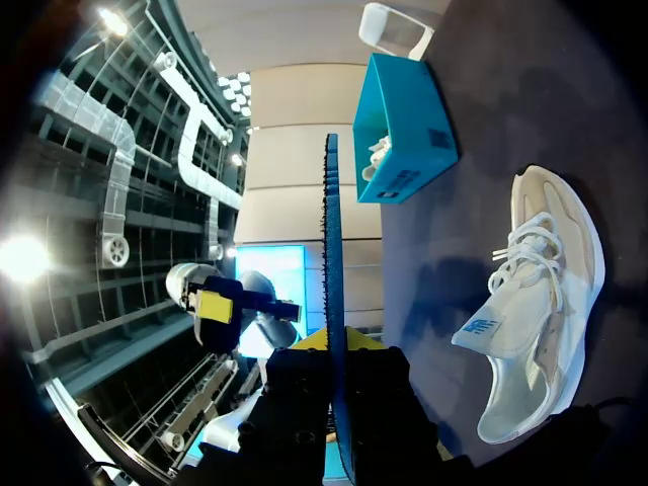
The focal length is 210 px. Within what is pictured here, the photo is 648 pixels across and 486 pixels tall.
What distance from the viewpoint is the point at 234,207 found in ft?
19.618

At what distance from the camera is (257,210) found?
2042mm

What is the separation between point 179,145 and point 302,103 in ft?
11.530

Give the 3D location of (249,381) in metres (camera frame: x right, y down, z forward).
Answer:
(-3.101, 4.611, 5.928)

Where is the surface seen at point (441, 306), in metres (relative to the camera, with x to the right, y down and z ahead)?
(0.234, 0.130, 0.431)

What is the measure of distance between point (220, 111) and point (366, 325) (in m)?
6.485

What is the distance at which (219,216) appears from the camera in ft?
19.293

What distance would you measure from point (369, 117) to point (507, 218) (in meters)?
0.570

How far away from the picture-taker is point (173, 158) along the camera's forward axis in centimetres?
346.0

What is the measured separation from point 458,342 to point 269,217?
6.802 feet

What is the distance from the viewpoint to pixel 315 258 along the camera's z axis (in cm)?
192.7

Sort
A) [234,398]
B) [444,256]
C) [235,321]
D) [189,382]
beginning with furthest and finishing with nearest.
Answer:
[234,398]
[189,382]
[444,256]
[235,321]

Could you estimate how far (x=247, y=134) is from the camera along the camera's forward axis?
5354 millimetres

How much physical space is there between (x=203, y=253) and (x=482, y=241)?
670.3 centimetres

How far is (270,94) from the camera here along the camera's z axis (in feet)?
6.236

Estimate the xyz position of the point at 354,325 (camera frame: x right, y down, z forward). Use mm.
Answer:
(170, 794, 2111)

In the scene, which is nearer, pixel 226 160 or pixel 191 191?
pixel 191 191

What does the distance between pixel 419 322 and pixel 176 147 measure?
5.501 meters

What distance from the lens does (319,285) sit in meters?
1.905

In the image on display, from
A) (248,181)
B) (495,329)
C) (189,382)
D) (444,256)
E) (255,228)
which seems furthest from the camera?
(189,382)

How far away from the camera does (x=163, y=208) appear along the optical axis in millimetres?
3834

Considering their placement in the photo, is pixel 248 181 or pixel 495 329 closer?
pixel 495 329

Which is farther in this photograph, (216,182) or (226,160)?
(226,160)
